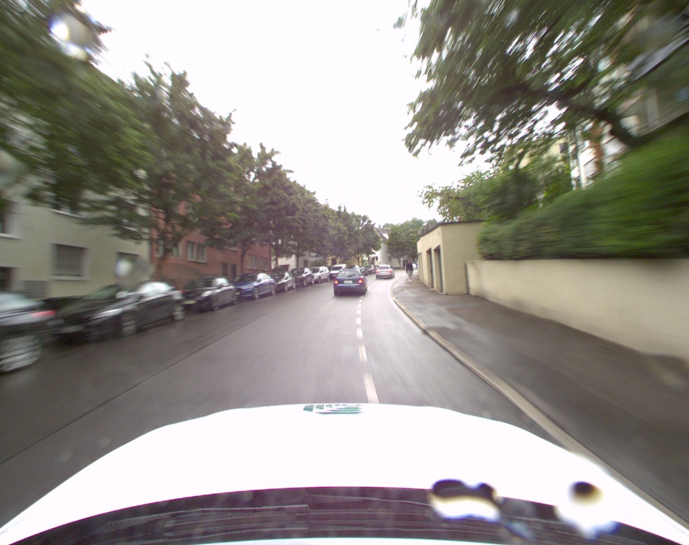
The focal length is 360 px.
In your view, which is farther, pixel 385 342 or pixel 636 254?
pixel 385 342

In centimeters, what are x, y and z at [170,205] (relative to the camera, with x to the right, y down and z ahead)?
(-812, -307, 1642)

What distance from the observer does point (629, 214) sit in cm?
498

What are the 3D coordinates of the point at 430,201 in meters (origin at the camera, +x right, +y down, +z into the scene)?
(5.53, -4.53, 23.59)

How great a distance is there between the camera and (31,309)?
636cm

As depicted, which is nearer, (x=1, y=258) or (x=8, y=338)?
(x=8, y=338)

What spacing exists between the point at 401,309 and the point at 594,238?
24.3 feet

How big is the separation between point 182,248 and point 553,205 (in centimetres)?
2284

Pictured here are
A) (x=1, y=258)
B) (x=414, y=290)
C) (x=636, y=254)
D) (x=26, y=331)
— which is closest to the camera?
(x=636, y=254)

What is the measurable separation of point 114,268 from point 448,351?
17925 mm

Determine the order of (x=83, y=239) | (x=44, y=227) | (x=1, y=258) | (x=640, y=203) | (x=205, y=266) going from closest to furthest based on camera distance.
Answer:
(x=640, y=203)
(x=1, y=258)
(x=44, y=227)
(x=83, y=239)
(x=205, y=266)

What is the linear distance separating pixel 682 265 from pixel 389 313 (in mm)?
7667

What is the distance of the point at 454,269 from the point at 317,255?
32296mm

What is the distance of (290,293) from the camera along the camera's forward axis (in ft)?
75.5

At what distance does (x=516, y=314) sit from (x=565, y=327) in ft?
6.34

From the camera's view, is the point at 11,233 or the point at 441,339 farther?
the point at 11,233

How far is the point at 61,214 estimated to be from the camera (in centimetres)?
1494

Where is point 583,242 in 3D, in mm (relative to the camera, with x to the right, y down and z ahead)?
(3989, -493, 6271)

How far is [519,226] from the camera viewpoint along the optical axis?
29.2ft

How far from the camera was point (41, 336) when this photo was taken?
21.6 ft

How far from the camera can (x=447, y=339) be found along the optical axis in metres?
7.08

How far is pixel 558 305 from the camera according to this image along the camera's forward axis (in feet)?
25.8

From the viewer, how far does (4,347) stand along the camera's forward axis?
5772 mm
